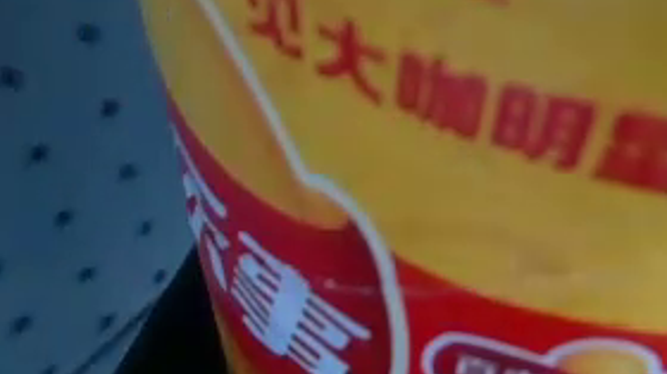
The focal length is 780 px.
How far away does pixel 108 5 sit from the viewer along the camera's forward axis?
0.22m

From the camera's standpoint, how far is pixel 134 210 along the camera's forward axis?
0.26 metres

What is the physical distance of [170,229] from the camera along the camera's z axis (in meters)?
0.28

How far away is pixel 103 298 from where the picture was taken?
0.26m

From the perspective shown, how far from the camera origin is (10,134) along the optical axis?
210mm

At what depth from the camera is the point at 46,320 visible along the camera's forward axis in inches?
9.64
